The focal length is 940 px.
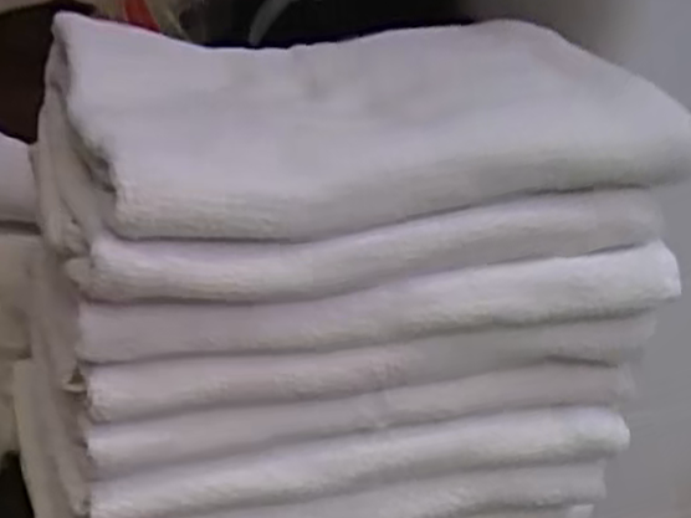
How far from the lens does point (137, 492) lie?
454 mm

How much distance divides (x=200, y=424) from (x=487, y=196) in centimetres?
18.0

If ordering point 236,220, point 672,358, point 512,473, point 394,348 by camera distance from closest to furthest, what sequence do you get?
point 236,220
point 394,348
point 512,473
point 672,358

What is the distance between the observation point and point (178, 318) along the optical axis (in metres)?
0.426

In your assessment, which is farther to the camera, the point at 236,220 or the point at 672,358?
the point at 672,358

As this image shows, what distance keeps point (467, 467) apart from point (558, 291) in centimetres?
11.5

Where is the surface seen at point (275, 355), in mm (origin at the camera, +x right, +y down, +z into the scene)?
(-34, 47, 454)

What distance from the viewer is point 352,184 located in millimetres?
437

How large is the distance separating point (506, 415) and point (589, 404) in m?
0.058

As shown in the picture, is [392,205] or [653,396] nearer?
[392,205]

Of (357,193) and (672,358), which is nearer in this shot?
(357,193)

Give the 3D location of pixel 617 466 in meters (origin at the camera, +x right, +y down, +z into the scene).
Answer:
(0.227, 0.174, 0.790)

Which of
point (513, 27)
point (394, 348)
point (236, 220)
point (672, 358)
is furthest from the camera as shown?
point (672, 358)

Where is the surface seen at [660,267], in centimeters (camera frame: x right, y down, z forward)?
(17.3, 0.5, 51.9)

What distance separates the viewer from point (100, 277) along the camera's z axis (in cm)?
40.1

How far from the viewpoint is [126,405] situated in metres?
0.435

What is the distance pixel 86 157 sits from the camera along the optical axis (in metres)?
0.459

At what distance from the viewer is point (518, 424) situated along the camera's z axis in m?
0.535

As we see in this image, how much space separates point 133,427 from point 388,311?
0.134 meters

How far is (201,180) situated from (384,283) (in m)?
0.105

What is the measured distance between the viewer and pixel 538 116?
497 mm

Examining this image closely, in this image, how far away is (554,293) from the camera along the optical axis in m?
0.497

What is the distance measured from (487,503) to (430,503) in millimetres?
41
